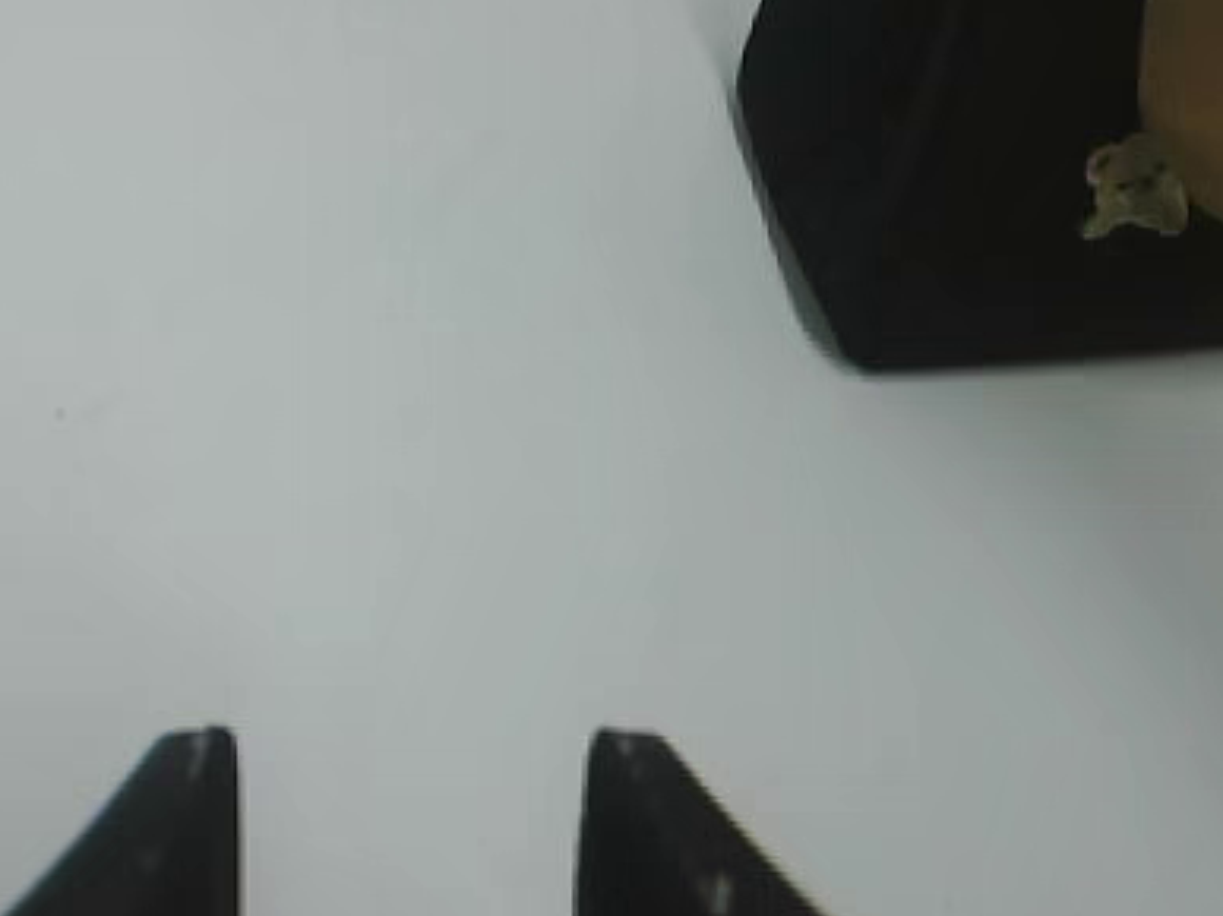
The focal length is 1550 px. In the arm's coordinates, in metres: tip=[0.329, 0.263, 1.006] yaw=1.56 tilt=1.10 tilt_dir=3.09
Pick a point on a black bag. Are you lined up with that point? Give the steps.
Black bag: at (1009, 105)
Going straight down, the gripper lands: below the image
Offset right in the image ≈ 0.163 m
Offset up in the image ≈ 0.272 m
Image right, in the arm's axes = (cos(yaw), sin(yaw)) = (cos(1.56), sin(1.56)) = (0.011, 1.000)
Image up, in the arm's axes = (-sin(yaw), cos(yaw)) = (-1.000, 0.011)
Move = offset right · image right + offset up · image up = 0.163 · (0.011, 1.000) + 0.272 · (-1.000, 0.011) = (-0.270, 0.166) m
Target = tip + move = (0.329, 0.263) + (-0.270, 0.166) = (0.059, 0.429) m
Distance to move = √((-0.270)² + 0.166²) = 0.317 m
Lined up (within 0.02 m)? 0.317 ≥ 0.02, so no
